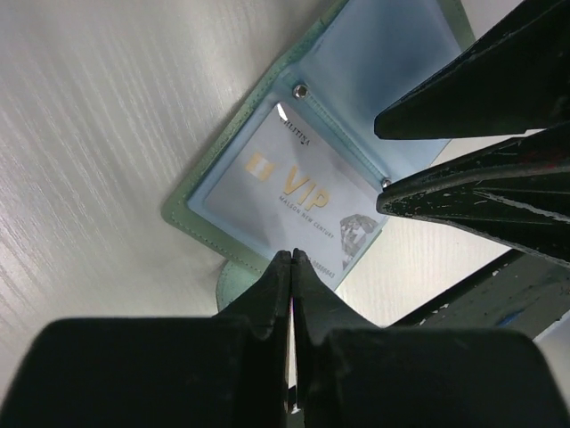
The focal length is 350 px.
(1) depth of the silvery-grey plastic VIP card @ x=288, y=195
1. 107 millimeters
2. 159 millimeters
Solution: 2. 159 millimeters
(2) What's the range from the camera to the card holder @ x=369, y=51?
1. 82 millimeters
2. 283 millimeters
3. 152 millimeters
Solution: 3. 152 millimeters
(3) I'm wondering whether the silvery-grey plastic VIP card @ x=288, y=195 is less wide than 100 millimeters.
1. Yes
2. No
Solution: 1. Yes
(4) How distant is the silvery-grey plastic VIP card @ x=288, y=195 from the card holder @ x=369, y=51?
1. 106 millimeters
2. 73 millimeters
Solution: 2. 73 millimeters
